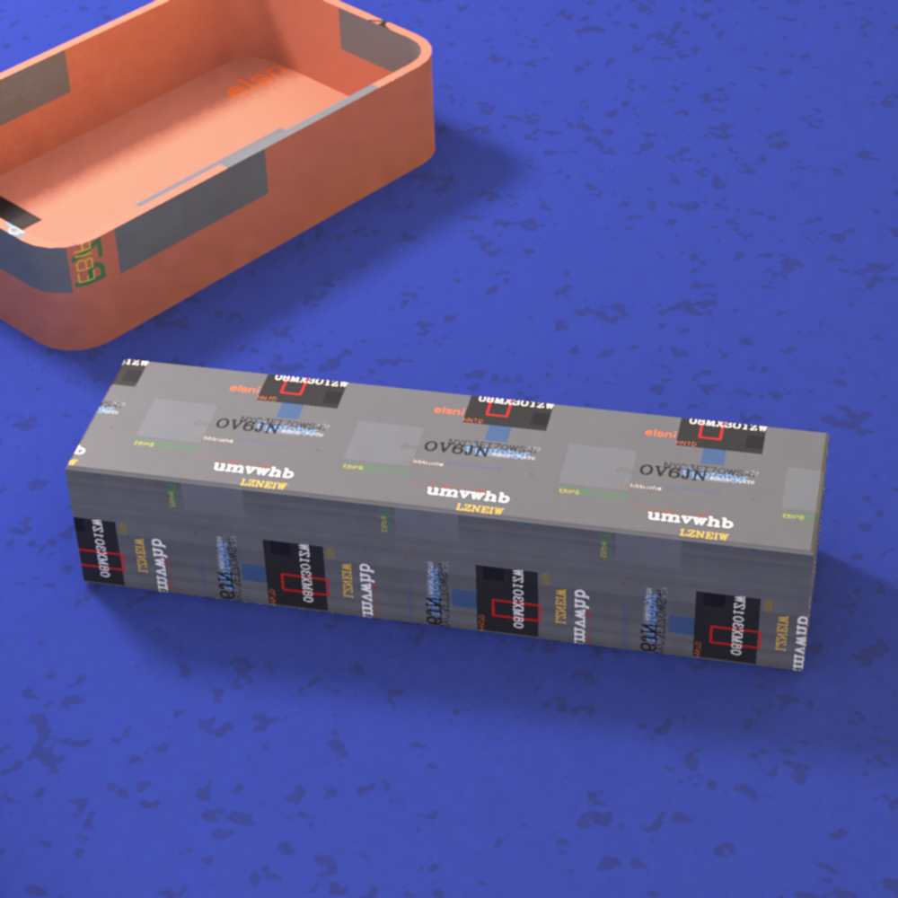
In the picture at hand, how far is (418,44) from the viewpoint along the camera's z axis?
2.299ft

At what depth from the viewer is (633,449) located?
536 millimetres

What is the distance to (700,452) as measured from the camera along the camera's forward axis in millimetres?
534

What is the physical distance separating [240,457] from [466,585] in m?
0.062

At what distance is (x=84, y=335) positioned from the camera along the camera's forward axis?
0.635m

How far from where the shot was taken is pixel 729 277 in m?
0.657

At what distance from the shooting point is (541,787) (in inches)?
19.76

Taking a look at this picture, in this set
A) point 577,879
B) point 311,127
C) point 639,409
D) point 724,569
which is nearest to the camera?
point 577,879

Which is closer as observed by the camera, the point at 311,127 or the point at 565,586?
the point at 565,586

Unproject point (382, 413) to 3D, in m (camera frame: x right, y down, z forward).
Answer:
(-0.016, -0.009, 0.549)

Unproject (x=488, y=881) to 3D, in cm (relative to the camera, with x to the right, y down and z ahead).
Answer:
(0.8, 9.2, 48.1)

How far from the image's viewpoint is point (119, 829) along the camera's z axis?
19.51 inches

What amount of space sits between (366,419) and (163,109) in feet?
0.746

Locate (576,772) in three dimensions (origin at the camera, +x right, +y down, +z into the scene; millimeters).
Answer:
(28, 72, 505)

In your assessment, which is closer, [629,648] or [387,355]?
[629,648]

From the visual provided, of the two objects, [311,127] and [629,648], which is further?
[311,127]

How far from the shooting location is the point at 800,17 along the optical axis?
0.780 meters

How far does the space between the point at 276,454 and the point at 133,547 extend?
43 mm

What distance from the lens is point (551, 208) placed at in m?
0.689

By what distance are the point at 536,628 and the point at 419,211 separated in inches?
7.61

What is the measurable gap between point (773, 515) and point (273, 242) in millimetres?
216

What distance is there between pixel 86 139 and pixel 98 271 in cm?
11.1

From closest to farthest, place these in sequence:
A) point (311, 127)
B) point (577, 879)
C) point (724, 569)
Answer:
1. point (577, 879)
2. point (724, 569)
3. point (311, 127)
